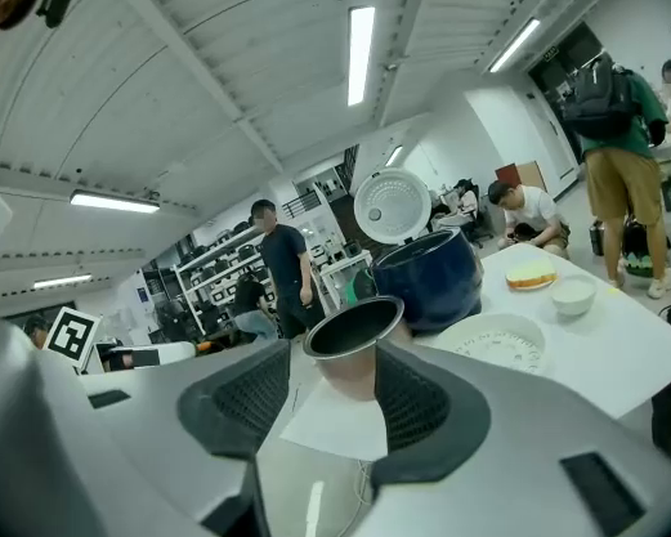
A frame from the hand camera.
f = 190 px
### how far away is pixel [433, 224] from the camera in this shot
3.44 metres

### Out of pixel [170, 107] and pixel [501, 157], which one is the farther away?
pixel [501, 157]

### Distance of pixel [359, 407] from camera < 0.6 metres? Yes or no?
yes

### From where this photo was taken, how far away is pixel [179, 238]?
3.69 metres

### If I drew a straight line from pixel [232, 112] to pixel [359, 407], how long would it be?
2.37 metres

### Give me the depth of pixel [232, 112].
1.43 metres

